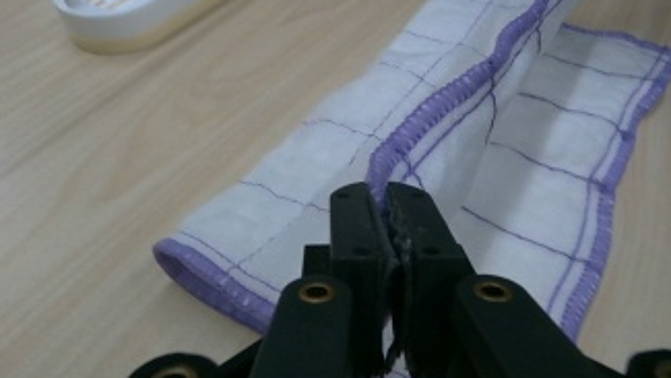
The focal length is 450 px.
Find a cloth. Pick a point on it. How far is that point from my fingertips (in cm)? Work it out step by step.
Where the fingertips would meet: at (378, 217), depth ~ 11.4 cm
Cloth: at (490, 112), depth ~ 20.0 cm
Forward = object depth - fingertip depth = 20.0 - 11.4 = 8.6 cm
Right of the fingertips ~ 5.7 cm
Down from the fingertips ~ -4.1 cm
Distance = sqrt(forward**2 + right**2 + down**2) = sqrt(8.6**2 + 5.7**2 + (-4.1)**2) = 11.1 cm
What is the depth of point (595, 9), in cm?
29.9
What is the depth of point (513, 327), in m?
0.06
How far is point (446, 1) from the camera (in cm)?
28.6
